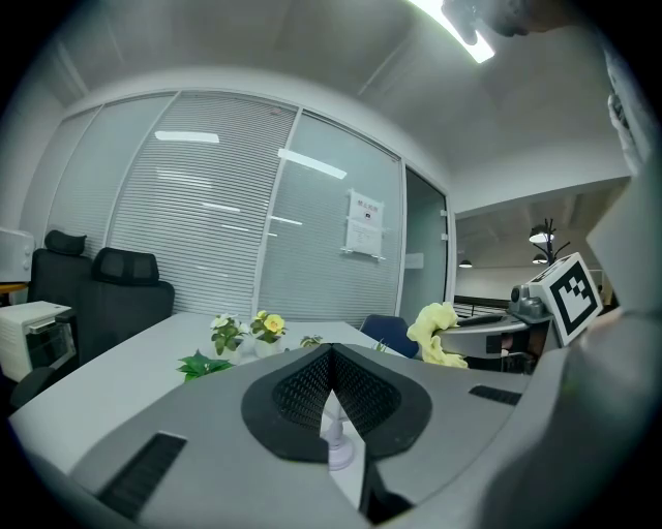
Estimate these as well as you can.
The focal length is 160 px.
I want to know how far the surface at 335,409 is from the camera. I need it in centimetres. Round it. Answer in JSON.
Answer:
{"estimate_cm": 27}
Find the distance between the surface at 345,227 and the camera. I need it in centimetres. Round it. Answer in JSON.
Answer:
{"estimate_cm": 112}
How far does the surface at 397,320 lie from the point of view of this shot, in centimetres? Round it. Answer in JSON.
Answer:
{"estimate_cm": 106}
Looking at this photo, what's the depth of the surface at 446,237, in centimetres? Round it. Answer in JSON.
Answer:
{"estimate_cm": 178}
